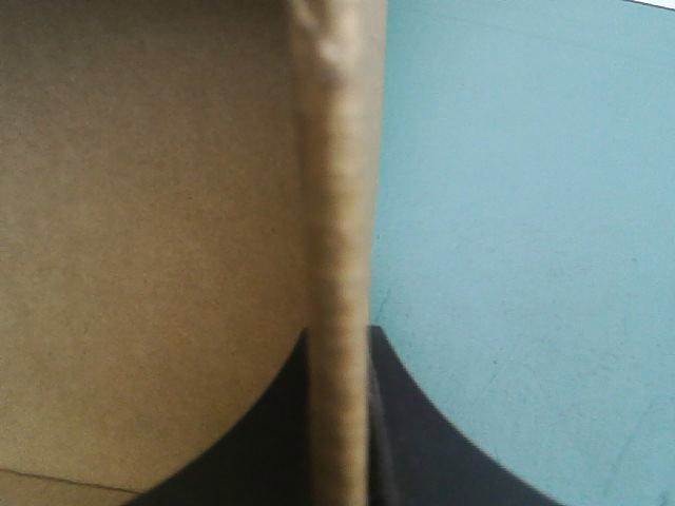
Prompt: Give the depth of the spot at pixel (470, 257) relative to the camera. Report lengths in mm. Roughly is fine.
Response: Its depth is about 355 mm.

Prompt: For this image, determine the depth of the spot at pixel (272, 488). Report lengths in mm. Roughly is fine.
Response: Roughly 62 mm from the viewpoint.

Prompt: From where this photo was taken, how far away is the spot at pixel (594, 323) (mm)? Roughly is fine.
Response: The spot at pixel (594, 323) sits about 335 mm away.

Prompt: So how far is the spot at pixel (503, 325) from the spot at pixel (594, 323) (mm)? Roughly is fine.
Response: Straight line: 56 mm.

